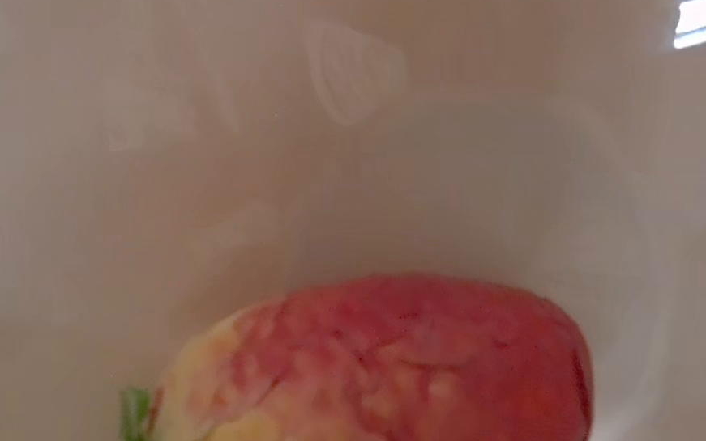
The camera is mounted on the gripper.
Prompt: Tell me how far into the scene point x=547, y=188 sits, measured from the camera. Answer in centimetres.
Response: Estimated at 10.0 centimetres.

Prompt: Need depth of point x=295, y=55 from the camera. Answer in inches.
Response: Roughly 3.6 inches from the viewpoint.

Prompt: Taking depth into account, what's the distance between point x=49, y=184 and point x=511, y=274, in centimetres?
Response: I get 7.8 centimetres.

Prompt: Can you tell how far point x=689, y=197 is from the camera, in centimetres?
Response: Around 9.6 centimetres.

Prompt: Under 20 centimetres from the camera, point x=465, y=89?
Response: Yep

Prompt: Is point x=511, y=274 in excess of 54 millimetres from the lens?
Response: Yep

